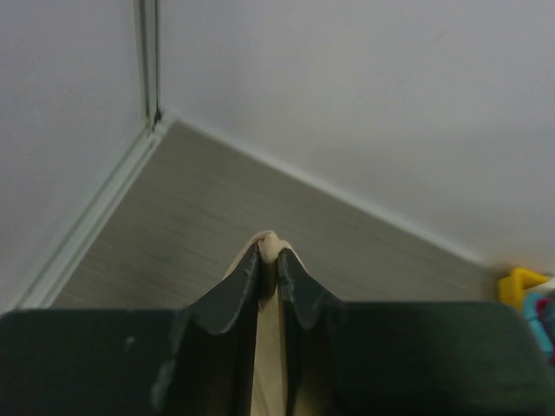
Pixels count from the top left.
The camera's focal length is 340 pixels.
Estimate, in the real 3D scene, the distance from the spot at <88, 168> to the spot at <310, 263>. Best guess: 17.0 in.
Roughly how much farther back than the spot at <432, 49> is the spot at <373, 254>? The spot at <373, 254> is 10.9 in farther back.
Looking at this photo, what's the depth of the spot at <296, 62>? Depth: 20.5 in.
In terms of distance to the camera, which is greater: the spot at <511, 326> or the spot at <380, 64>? The spot at <380, 64>, by depth.
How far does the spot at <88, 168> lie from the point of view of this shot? Looks like 22.7 in.
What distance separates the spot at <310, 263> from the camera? Maybe 26.1 in.
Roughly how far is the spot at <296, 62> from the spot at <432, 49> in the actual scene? About 7.6 in.
